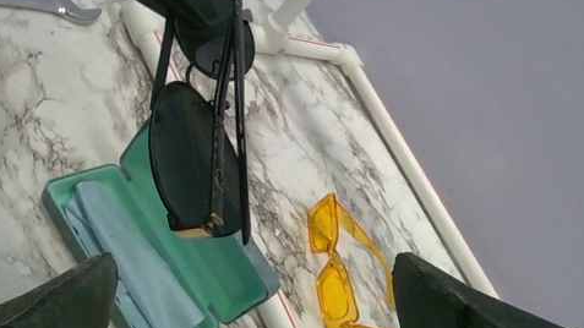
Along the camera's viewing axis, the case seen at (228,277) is 37 centimetres out.
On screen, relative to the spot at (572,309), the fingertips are higher.
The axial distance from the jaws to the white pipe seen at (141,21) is 38 centimetres.
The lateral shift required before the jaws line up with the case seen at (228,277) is 3 centimetres left.
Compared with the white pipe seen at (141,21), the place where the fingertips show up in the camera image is lower.
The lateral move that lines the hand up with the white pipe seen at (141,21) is 13 centimetres left.
